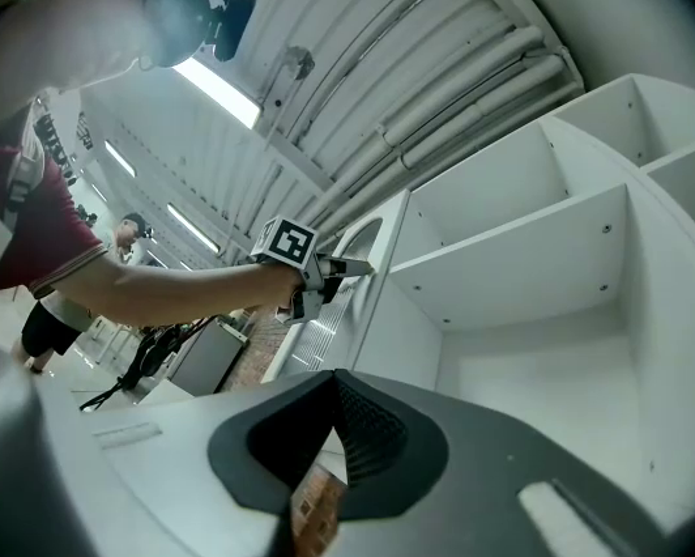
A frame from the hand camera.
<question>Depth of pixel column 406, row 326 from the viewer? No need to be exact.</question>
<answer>It's 37 cm away.</answer>
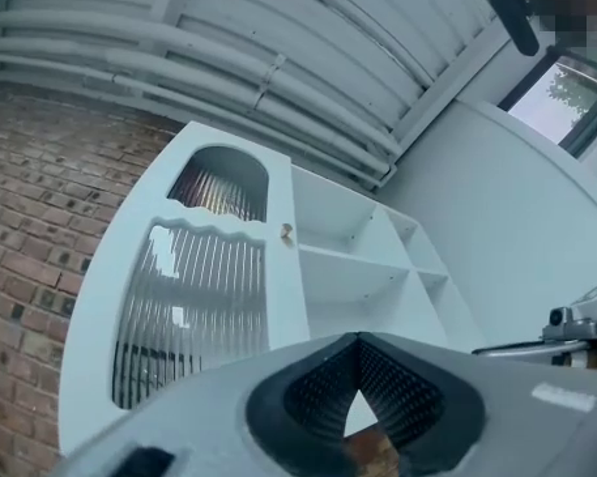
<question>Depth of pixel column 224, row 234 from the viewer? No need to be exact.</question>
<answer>It's 33 cm away.</answer>
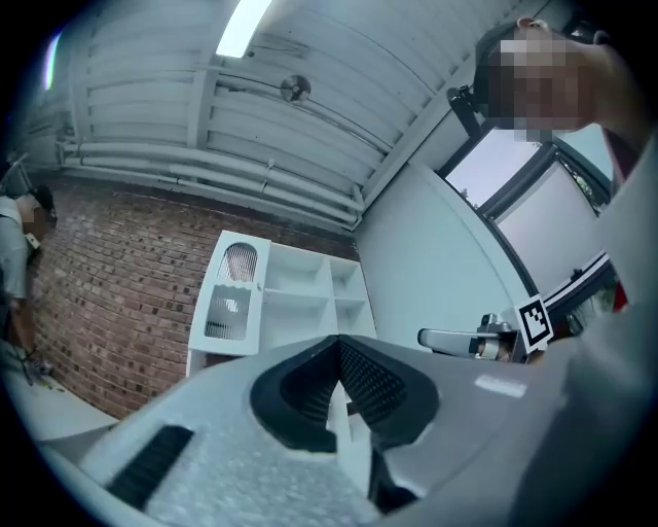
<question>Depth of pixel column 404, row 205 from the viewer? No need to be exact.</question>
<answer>It's 130 cm away.</answer>
